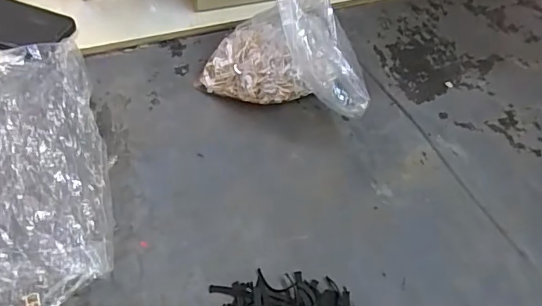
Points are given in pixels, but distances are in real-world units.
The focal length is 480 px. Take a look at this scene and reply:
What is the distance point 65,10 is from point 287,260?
0.430 m

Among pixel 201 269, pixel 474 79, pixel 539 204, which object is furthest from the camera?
pixel 474 79

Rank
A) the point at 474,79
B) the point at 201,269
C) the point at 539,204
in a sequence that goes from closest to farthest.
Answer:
the point at 201,269 → the point at 539,204 → the point at 474,79

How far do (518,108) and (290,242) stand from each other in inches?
13.75

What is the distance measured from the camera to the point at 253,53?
530mm

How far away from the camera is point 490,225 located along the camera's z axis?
50.0 centimetres

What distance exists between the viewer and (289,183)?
1.674ft

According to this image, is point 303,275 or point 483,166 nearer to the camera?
point 303,275

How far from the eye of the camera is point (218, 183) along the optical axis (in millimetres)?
504

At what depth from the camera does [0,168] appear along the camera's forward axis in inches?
16.49

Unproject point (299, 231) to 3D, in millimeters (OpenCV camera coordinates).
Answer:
(28, 78, 473)

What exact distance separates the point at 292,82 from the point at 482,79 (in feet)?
0.857

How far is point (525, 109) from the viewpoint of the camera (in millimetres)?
604

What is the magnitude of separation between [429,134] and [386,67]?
0.376 ft

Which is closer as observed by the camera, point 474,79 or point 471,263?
point 471,263

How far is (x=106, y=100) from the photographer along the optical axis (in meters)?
0.561

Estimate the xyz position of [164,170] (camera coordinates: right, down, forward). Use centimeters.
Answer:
(-11.4, 1.9, 50.9)

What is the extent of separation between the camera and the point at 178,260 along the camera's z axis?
447mm

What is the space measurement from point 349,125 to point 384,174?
0.250 ft

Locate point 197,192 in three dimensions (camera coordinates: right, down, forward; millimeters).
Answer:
(-76, 41, 495)

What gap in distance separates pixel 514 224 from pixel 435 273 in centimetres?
11.4

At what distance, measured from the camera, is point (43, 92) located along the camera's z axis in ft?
1.577

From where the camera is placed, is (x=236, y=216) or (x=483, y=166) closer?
(x=236, y=216)
